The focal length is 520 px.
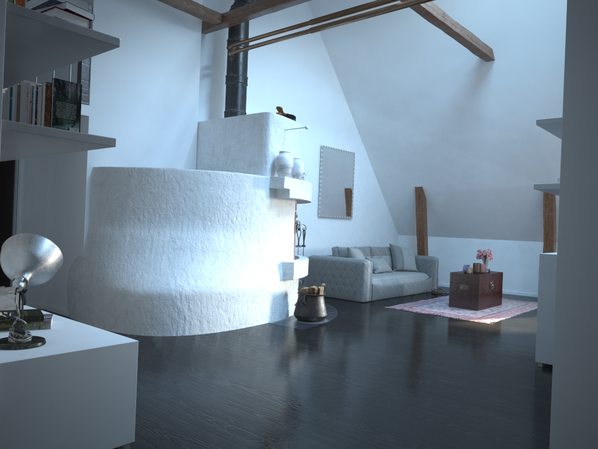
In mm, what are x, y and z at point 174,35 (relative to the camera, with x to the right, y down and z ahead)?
(-1477, -2232, 6137)

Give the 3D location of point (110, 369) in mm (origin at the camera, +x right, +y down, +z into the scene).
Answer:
(-841, 646, 2305)

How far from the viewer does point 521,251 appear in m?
9.07

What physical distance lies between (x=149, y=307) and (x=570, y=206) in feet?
12.1

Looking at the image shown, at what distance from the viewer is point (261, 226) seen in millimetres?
5614

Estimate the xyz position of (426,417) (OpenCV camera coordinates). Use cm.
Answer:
(73, 111, 298)

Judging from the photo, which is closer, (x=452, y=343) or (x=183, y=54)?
(x=452, y=343)

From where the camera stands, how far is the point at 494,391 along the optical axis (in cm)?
350

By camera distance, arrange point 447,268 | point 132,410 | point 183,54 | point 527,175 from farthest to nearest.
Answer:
1. point 447,268
2. point 527,175
3. point 183,54
4. point 132,410

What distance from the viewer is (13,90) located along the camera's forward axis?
233 cm

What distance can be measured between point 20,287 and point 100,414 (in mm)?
650

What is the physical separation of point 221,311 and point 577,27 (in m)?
3.84

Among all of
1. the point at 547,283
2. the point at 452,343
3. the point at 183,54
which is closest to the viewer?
the point at 547,283

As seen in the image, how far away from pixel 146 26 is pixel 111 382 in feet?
15.4

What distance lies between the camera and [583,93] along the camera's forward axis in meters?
2.18

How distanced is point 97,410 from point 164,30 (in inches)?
193

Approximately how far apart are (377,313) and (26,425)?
16.3 feet

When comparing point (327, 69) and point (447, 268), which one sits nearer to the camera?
point (327, 69)

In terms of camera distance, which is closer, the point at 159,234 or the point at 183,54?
the point at 159,234

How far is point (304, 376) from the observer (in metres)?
3.69

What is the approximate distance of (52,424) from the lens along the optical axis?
83.4 inches

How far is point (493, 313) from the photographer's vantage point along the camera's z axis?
22.6ft

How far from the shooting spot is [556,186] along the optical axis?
347 centimetres
